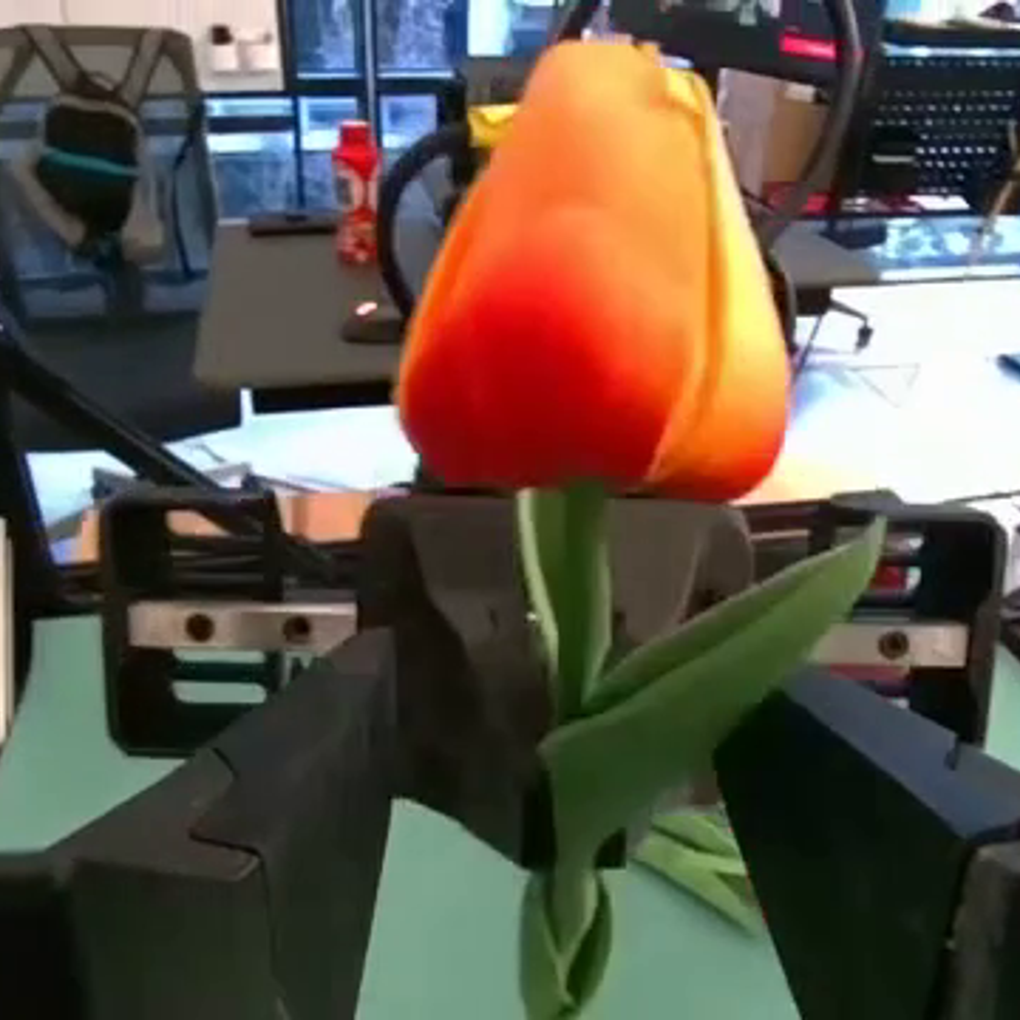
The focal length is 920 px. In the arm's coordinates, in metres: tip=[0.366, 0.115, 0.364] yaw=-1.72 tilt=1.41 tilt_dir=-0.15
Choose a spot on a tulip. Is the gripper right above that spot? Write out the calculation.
Tulip: pixel (596, 270)
Going straight down, the gripper lands at: (575, 665)
Gap right in the image ≈ 0.000 m
Gap up in the image ≈ 0.000 m
Image right, in the arm's axes = (cos(yaw), sin(yaw)) = (cos(-1.72), sin(-1.72)) = (-0.149, -0.989)
Image up, in the arm's axes = (-sin(yaw), cos(yaw)) = (0.989, -0.149)
Move = gap right × image right + gap up × image up = 0.000 × (-0.149, -0.989) + 0.000 × (0.989, -0.149) = (0.000, 0.000) m
New position = tip + move = (0.366, 0.115) + (0.000, 0.000) = (0.366, 0.115) m
Distance to move = √(0.000² + 0.000²) = 0.000 m
Lined up (within 0.02 m)? 0.000 < 0.02, so yes
